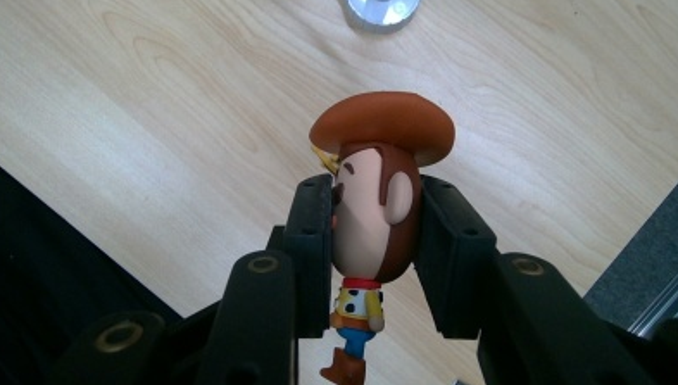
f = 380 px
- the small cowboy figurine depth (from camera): 89 mm
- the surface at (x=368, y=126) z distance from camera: 89 mm
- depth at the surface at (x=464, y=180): 296 mm
